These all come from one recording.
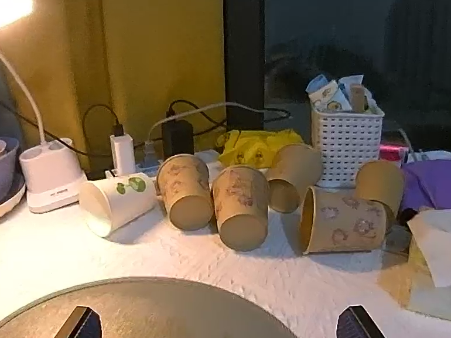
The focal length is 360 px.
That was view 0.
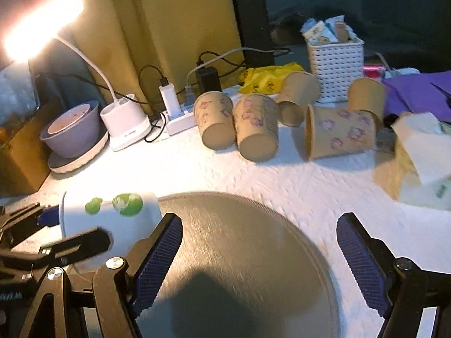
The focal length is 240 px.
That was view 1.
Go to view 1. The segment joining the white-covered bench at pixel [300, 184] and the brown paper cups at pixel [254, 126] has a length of 94 millimetres.
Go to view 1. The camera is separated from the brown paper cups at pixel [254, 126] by 302 millimetres.
